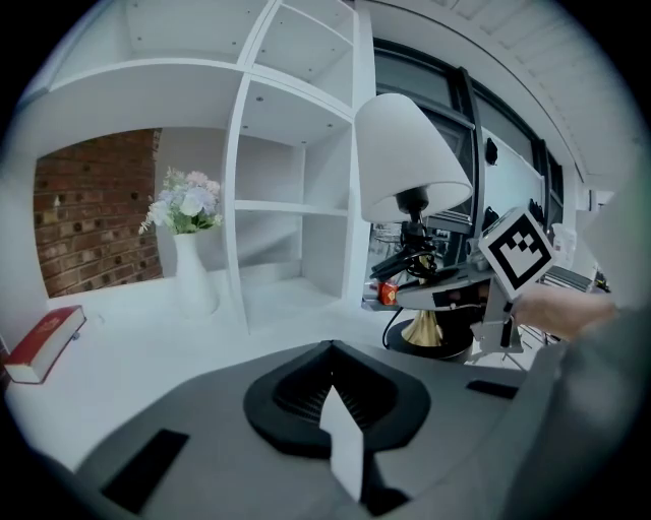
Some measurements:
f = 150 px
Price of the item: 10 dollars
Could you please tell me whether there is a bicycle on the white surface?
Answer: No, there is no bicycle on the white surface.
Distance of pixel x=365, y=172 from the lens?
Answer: About 18.5 cm.
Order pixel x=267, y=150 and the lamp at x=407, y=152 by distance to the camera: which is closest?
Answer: The lamp at x=407, y=152.
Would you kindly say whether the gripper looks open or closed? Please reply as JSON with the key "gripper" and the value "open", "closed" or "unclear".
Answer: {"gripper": "unclear"}
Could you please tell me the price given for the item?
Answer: 10 dollars
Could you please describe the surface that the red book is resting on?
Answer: The red book is resting on a plain white surface.
